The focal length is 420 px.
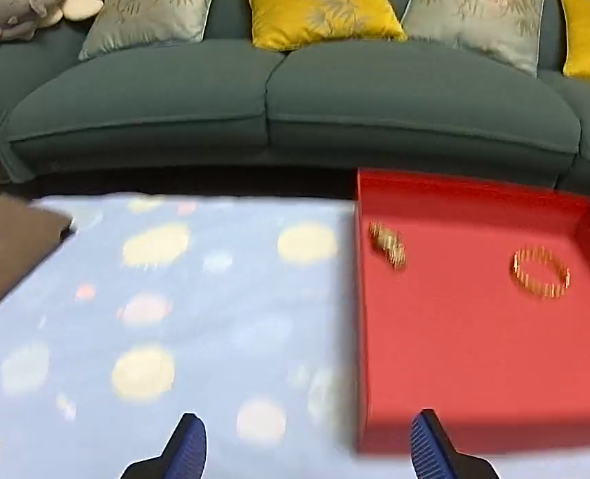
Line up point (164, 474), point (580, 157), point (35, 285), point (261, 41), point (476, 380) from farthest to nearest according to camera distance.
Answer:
point (261, 41) → point (580, 157) → point (35, 285) → point (476, 380) → point (164, 474)

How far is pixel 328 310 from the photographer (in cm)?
30.6

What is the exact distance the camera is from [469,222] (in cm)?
38.5

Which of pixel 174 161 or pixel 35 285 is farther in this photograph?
pixel 174 161

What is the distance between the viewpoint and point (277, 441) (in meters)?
0.224

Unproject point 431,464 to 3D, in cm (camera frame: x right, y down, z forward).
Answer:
(3.3, 5.3, 8.8)

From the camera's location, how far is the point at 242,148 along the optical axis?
0.950 metres

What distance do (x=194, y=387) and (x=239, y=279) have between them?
4.05 inches

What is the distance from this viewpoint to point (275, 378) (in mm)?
260

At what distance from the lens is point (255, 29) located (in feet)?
3.614

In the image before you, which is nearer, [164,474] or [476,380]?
[164,474]

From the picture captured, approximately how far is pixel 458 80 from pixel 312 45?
0.392m

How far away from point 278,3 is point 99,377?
3.670 feet

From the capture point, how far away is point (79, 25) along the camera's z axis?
117.1 cm

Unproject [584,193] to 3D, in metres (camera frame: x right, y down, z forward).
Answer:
(0.715, -0.147, 0.888)

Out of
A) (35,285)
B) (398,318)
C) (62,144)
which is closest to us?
(398,318)

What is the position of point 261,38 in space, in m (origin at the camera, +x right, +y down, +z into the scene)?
(-0.092, -0.559, 1.083)

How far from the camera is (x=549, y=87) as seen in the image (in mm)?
893

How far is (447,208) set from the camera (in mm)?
380

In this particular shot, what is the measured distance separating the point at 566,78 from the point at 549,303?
1039mm

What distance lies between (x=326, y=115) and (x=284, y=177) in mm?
372

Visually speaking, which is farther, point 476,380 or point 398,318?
point 398,318

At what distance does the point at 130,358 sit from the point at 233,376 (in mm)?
77
